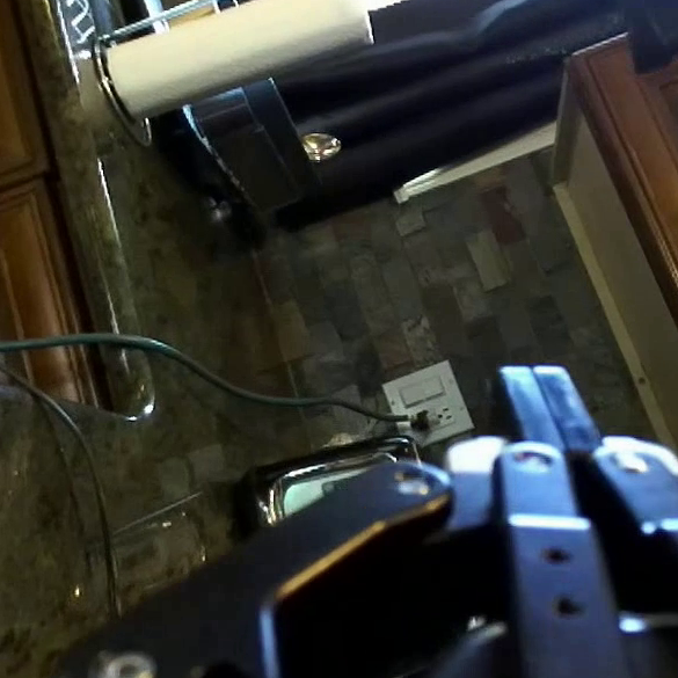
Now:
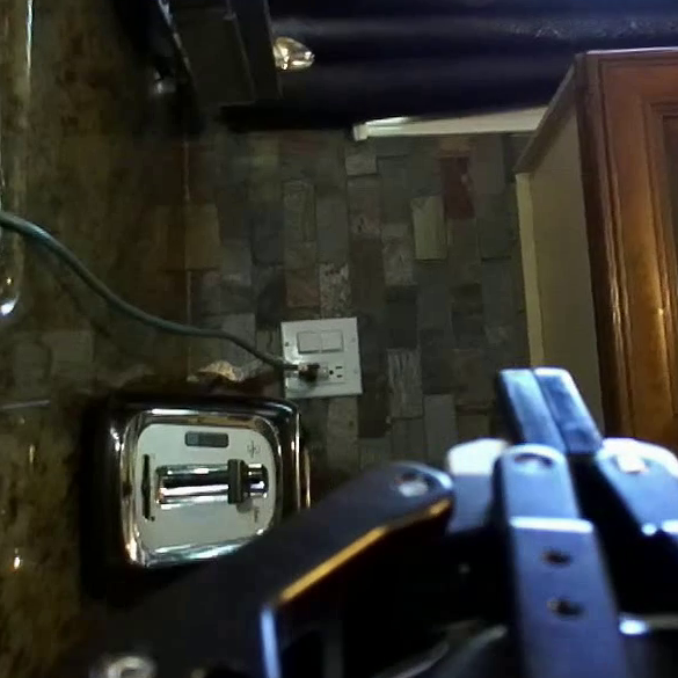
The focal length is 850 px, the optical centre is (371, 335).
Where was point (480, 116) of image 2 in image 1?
[503, 146]
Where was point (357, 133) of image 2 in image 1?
[399, 197]
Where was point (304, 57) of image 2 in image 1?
[331, 145]
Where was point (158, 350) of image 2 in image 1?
[281, 437]
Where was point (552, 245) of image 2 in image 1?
[603, 235]
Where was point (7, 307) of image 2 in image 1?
[148, 409]
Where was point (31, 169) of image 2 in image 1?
[136, 296]
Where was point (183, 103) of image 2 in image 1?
[242, 221]
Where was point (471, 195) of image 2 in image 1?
[517, 218]
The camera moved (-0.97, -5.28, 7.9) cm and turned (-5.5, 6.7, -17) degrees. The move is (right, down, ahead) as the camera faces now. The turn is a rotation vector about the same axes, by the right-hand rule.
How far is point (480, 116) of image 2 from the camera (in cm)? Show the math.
In image 1: (503, 146)
Lens distortion: small
Without the rotation = (503, 146) rotated by (5.5, -6.7, 17) degrees = (468, 96)
Parallax in y = 96 − 116 = -20 px
Pixels from centre = 96 − 335 = -239 px
Depth = (focal length × move down − pixels from centre × move ahead) / parallax = (850 × (-5.28) − (-239) × 7.9) / (-20) = (-4488 − (-1888.1)) / (-20) = -2599.9 / (-20) = 130.0 cm
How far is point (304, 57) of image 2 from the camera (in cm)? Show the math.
In image 1: (331, 145)
Lens distortion: small
Without the rotation = (331, 145) rotated by (5.5, -6.7, 17) degrees = (301, 38)
Parallax in y = 38 − 57 = -19 px
Pixels from centre = 38 − 335 = -297 px
Depth = (focal length × move down − pixels from centre × move ahead) / parallax = (850 × (-5.28) − (-297) × 7.9) / (-19) = (-4488 − (-2346.3)) / (-19) = -2141.7 / (-19) = 112.7 cm
